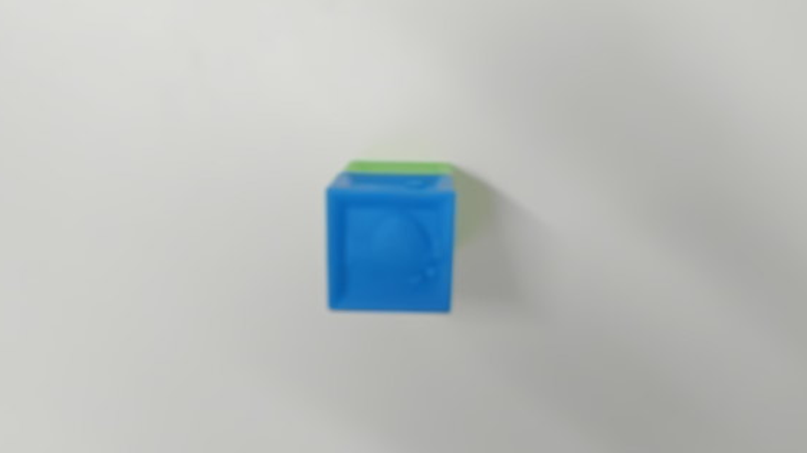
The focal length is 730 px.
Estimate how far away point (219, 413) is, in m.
0.440
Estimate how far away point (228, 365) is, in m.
0.432
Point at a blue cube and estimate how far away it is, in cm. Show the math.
Position in the image: (390, 220)
Edges: (329, 240), (452, 243)
Apparent span = √((452 - 329)² + (243 - 240)²) = 123 px
True span ≈ 5.2 cm
Depth = focal length × true span / apparent span = 730 × 5.2 / 123 = 30.9 cm
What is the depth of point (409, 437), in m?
0.445
